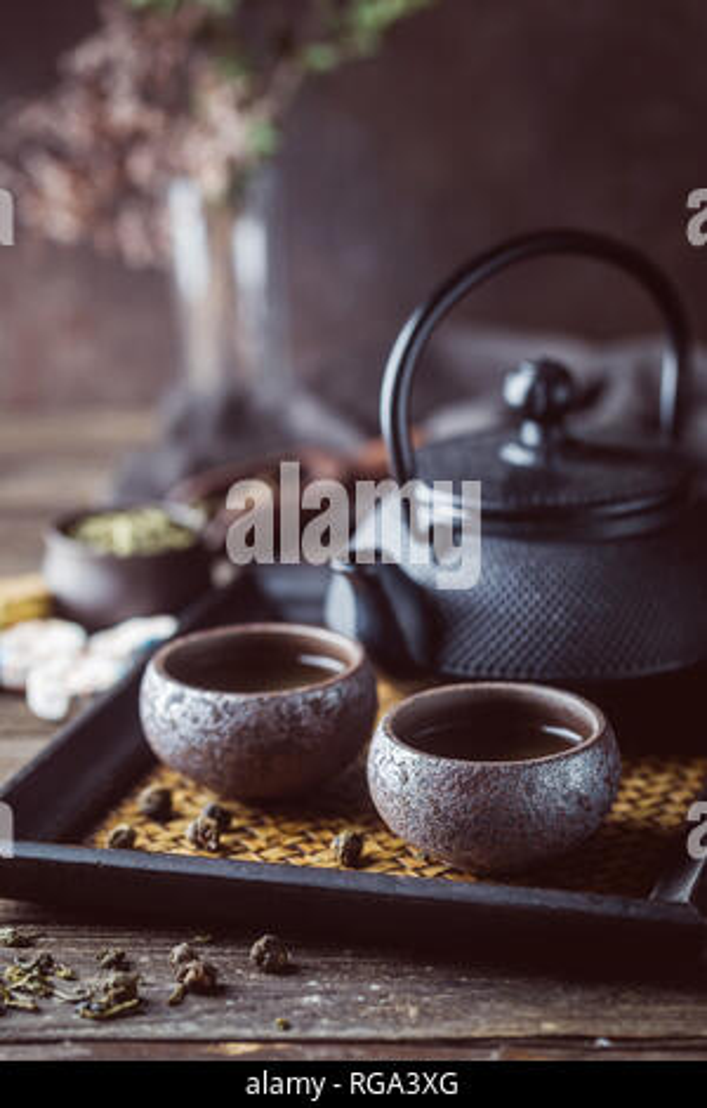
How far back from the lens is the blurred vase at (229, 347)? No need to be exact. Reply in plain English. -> The distance from the camera to the blurred vase at (229, 347) is 47 inches.
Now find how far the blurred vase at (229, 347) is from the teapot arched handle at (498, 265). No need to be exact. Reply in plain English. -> Between the teapot arched handle at (498, 265) and the blurred vase at (229, 347), the distance is 20 inches.
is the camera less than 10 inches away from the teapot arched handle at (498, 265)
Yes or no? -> no
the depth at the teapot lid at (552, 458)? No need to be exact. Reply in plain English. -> The teapot lid at (552, 458) lies at roughly 29 inches from the camera.
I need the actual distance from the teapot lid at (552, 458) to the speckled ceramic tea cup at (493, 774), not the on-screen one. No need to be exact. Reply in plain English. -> distance from the teapot lid at (552, 458) to the speckled ceramic tea cup at (493, 774) is roughly 6 inches
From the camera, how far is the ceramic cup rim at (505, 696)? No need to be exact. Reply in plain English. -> The distance between the lens and the ceramic cup rim at (505, 696) is 26 inches.
